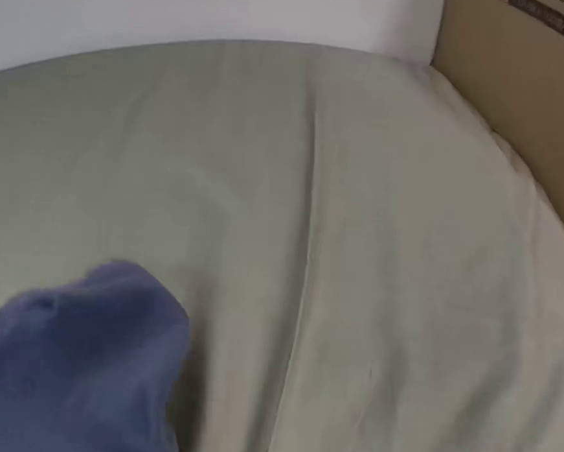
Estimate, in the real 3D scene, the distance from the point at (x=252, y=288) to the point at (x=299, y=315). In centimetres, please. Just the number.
3.5
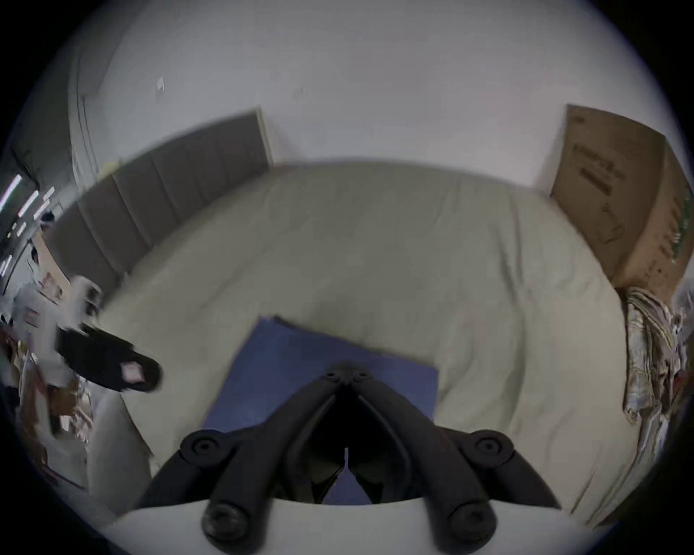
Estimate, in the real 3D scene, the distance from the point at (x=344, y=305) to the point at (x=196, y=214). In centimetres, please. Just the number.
64.2
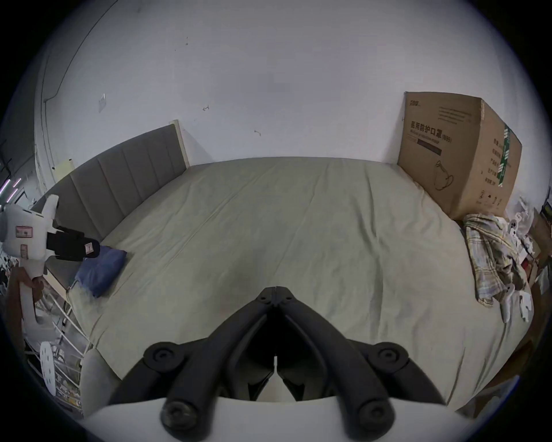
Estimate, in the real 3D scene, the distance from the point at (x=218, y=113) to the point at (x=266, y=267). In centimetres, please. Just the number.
101.0
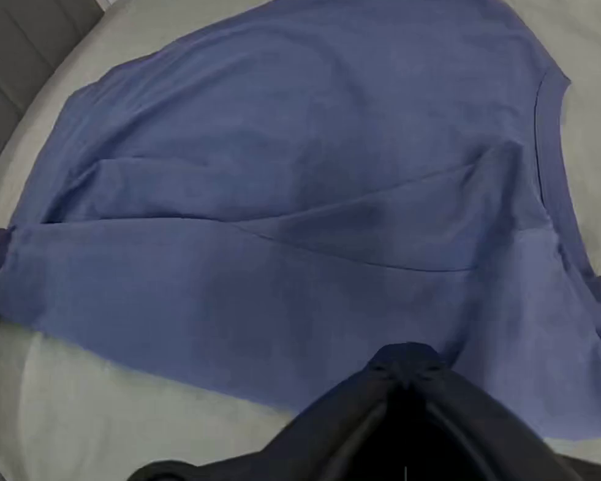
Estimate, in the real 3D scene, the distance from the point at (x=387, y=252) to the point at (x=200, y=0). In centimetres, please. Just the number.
56.5
